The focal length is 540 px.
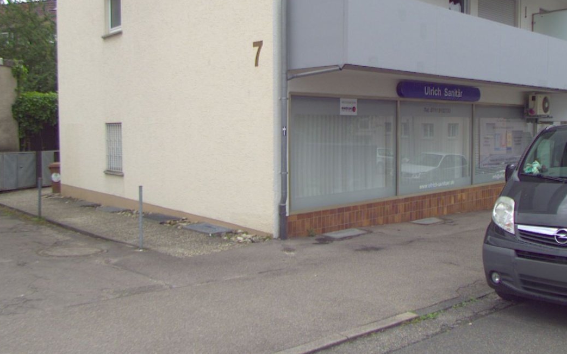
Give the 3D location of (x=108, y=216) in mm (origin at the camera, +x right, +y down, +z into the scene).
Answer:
(-3777, 815, 11768)

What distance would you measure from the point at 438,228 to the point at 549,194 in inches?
197

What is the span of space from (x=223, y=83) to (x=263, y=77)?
1.13m

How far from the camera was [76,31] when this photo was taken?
14.8m

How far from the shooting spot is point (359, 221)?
10.2 meters

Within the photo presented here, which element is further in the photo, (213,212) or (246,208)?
(213,212)

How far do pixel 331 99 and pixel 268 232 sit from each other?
8.39 feet

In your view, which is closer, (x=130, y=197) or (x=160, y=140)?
(x=160, y=140)

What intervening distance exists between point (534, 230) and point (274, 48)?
16.3ft

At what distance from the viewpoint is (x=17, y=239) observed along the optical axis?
379 inches

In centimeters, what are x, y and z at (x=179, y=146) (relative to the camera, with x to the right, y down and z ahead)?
(-212, -60, 1106)

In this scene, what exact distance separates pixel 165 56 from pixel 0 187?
890 cm

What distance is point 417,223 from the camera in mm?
10748

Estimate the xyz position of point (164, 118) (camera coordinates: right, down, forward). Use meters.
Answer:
(-2.53, -1.21, 11.46)

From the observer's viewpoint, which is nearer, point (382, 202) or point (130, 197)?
point (382, 202)

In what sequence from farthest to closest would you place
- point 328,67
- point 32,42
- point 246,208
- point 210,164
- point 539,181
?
point 32,42, point 210,164, point 246,208, point 328,67, point 539,181

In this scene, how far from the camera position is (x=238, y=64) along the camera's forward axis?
9.37 meters

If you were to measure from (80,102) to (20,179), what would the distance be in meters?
4.43

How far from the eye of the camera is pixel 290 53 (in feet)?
28.7

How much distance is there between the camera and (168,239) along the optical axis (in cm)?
921

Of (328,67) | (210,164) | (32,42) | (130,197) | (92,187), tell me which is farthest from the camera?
(32,42)

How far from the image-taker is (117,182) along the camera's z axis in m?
13.3

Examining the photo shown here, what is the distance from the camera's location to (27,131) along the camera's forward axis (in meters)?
18.6
